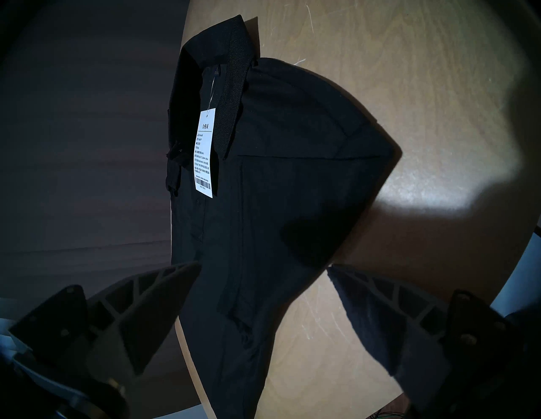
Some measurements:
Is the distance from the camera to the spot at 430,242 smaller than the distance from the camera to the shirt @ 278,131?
Yes.
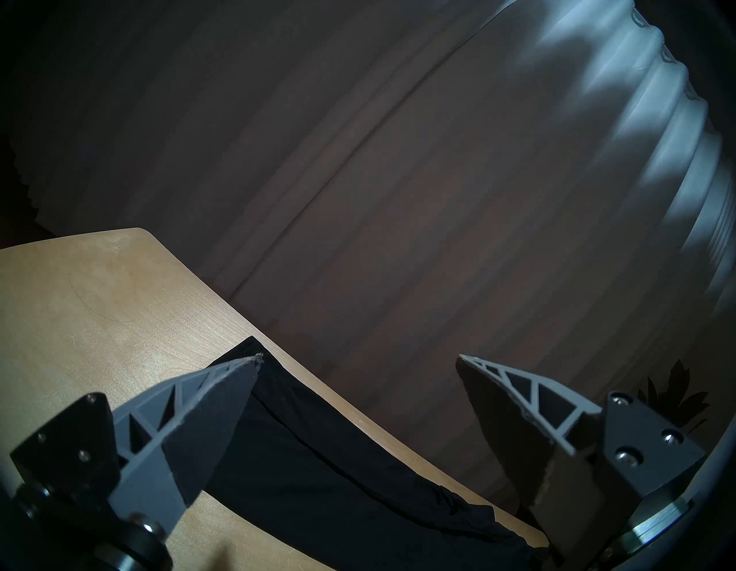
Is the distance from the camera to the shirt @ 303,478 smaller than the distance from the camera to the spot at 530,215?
Yes.
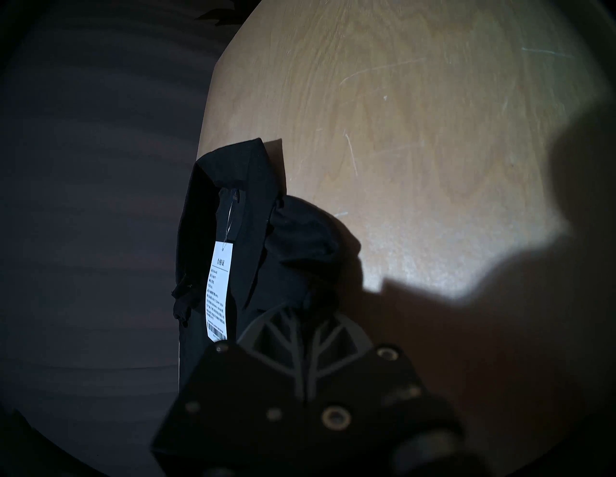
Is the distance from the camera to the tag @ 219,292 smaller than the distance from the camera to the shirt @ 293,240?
No.
